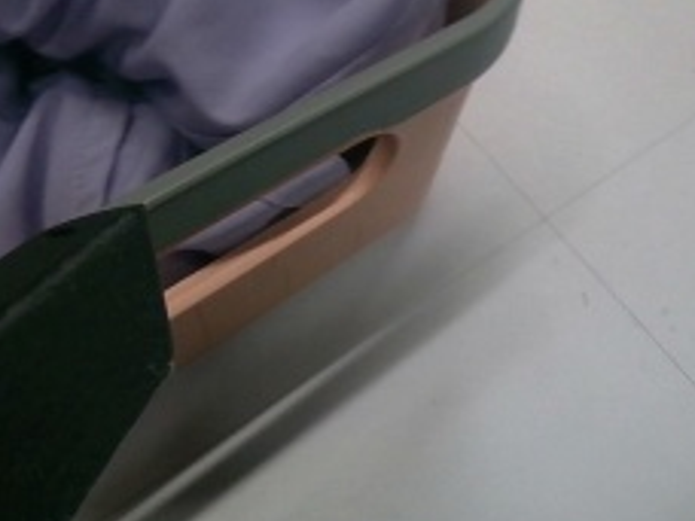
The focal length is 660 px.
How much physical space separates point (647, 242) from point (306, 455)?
13.0 cm

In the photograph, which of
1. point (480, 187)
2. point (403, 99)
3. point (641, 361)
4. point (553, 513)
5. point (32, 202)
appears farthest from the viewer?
point (480, 187)

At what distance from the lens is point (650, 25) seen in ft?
0.844

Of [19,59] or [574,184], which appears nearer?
[19,59]

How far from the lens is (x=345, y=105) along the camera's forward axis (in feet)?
0.394

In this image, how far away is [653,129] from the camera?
0.764 ft

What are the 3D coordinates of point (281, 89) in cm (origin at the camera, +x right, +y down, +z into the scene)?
(-1.2, -3.4, 13.7)

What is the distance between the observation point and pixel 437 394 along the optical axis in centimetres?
18.6

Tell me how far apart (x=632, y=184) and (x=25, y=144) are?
18.0cm

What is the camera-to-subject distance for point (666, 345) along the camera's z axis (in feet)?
0.635

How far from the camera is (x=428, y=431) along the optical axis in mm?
181

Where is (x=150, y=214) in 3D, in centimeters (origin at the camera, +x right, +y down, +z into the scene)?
(-3.0, -0.7, 11.0)

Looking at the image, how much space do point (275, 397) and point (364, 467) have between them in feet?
0.101

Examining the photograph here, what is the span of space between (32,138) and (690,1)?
0.253 meters

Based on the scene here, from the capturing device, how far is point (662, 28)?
25.7cm

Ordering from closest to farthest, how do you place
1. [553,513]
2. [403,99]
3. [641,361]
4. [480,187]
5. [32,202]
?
[403,99] < [32,202] < [553,513] < [641,361] < [480,187]

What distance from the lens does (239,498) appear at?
6.80 inches

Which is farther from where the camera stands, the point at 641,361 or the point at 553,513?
the point at 641,361

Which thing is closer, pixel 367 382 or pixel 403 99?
pixel 403 99

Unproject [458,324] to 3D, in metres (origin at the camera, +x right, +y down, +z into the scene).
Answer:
(0.034, 0.019, 0.196)

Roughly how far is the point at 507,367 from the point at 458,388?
1.6 centimetres

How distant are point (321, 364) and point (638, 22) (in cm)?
19.0

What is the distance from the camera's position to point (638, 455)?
0.178 m
